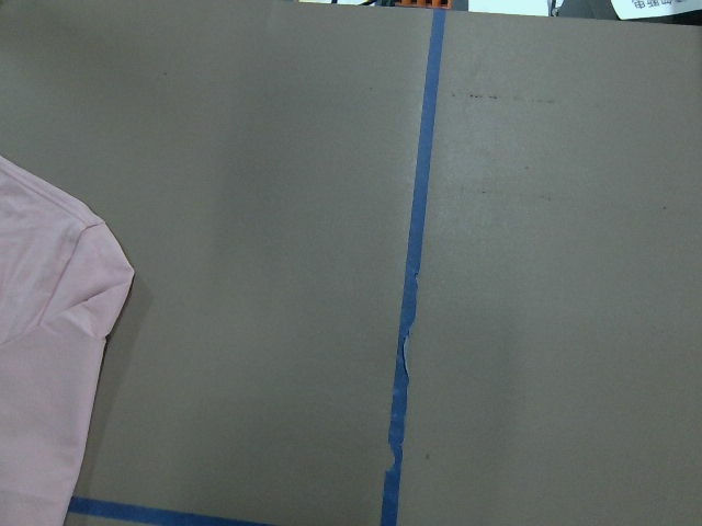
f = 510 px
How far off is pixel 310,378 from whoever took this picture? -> 34.3 centimetres
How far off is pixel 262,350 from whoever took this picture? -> 35.0 centimetres
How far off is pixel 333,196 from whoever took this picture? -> 37.8 centimetres
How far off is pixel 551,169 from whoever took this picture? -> 37.6 centimetres
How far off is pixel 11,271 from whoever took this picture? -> 37.5 centimetres
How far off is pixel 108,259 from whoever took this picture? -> 37.0 centimetres
